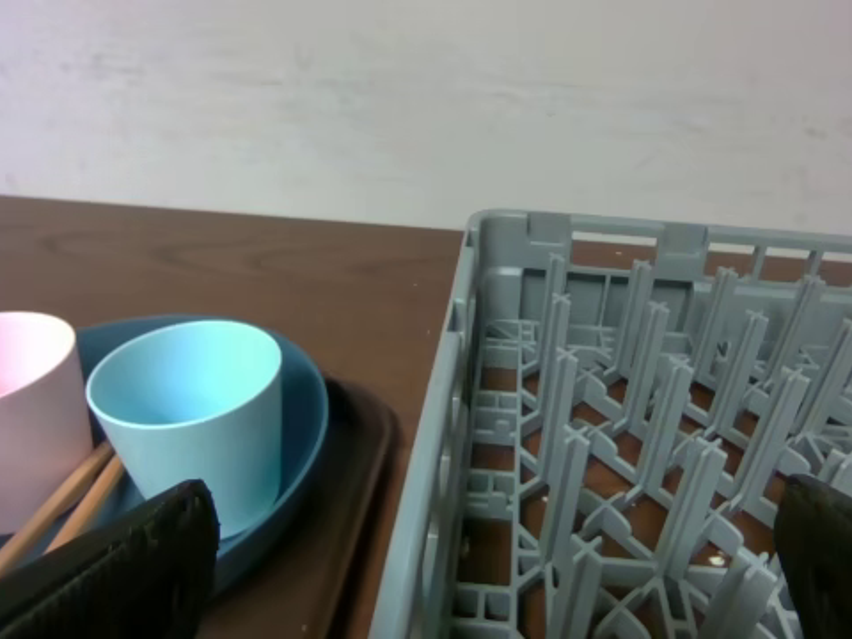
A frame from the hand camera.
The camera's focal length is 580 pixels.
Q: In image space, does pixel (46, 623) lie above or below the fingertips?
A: Pixel (46, 623) appears below the fingertips in the photo.
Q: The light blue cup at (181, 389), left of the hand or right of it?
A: Left, judging by the image.
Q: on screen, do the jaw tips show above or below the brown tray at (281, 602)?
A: The jaw tips appear above the brown tray at (281, 602) in the camera image.
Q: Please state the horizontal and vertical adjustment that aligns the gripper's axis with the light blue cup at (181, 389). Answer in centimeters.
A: Move 14.7 centimeters to the left and 7.6 centimeters down.
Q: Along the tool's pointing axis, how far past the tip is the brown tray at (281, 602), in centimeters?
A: 10.1 centimeters along the approach axis.
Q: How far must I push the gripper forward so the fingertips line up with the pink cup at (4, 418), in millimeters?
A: 117 millimeters.
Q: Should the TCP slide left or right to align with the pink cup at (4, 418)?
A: Left, no doubt.
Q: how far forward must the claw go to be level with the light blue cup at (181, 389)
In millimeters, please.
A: 166 millimeters ahead.
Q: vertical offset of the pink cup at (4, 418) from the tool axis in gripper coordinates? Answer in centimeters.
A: The gripper's vertical error to the pink cup at (4, 418), expressed in its own frame, is 6.0 centimeters down.
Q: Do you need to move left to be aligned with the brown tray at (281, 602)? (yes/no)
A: yes
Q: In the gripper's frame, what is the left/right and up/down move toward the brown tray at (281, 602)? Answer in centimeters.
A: The sideways and vertical offset from the gripper's axis to the brown tray at (281, 602) is 8.7 centimeters to the left and 14.3 centimeters down.
